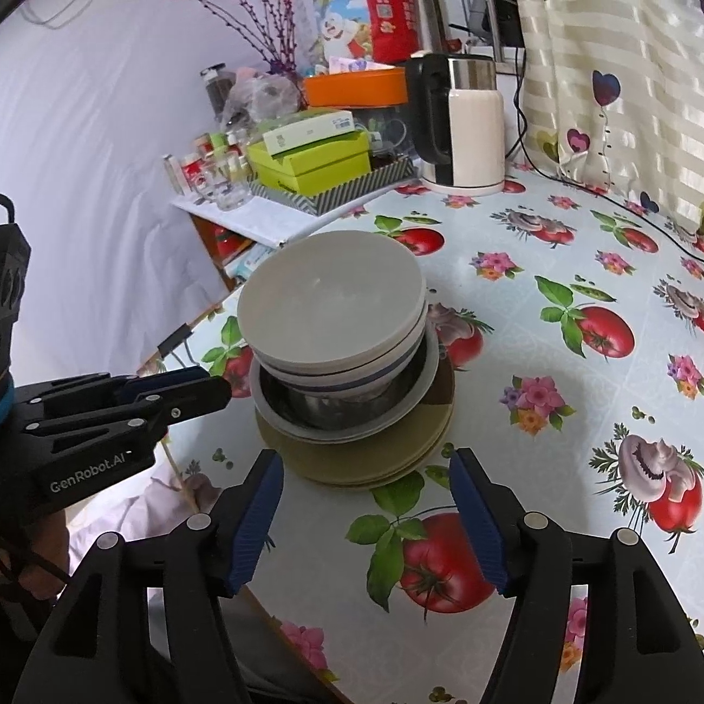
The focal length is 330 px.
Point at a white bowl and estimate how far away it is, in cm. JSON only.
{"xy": [336, 299], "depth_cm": 19.2}
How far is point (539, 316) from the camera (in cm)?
28.5
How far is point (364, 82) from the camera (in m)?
0.45
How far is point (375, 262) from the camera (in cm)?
19.7
